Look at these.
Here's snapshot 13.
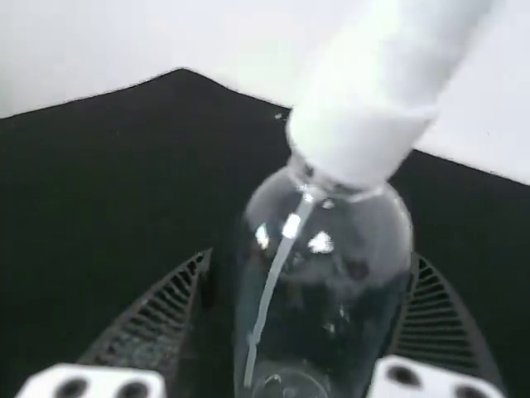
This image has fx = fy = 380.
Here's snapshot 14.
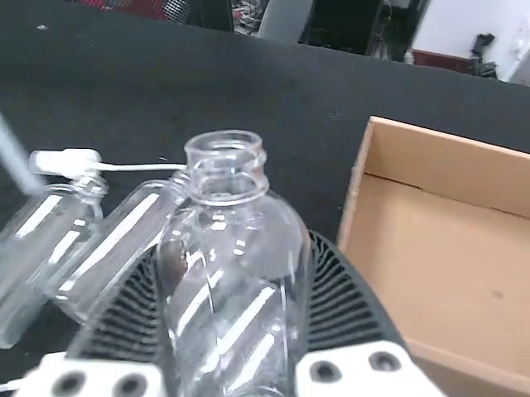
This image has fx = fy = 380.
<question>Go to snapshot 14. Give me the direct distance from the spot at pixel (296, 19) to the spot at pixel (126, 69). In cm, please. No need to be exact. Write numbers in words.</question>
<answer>forty-one centimetres</answer>
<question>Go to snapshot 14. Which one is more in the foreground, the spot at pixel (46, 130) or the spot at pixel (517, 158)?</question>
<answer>the spot at pixel (517, 158)</answer>
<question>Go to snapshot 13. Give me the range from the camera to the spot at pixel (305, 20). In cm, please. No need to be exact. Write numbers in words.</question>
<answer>thirty-six centimetres</answer>
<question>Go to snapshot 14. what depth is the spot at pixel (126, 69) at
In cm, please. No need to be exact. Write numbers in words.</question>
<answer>thirty-six centimetres</answer>
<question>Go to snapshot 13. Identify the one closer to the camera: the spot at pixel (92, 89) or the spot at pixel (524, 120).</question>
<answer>the spot at pixel (524, 120)</answer>
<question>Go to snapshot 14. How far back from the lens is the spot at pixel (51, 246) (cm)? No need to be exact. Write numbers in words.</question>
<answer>twenty-three centimetres</answer>
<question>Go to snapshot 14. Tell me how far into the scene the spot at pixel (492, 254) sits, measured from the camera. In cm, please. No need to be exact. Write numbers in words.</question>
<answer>twenty-five centimetres</answer>
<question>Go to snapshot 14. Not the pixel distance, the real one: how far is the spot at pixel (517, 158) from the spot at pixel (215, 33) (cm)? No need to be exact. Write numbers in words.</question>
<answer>thirty-one centimetres</answer>
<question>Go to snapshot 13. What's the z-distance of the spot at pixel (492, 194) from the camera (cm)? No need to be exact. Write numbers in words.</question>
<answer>twenty-seven centimetres</answer>
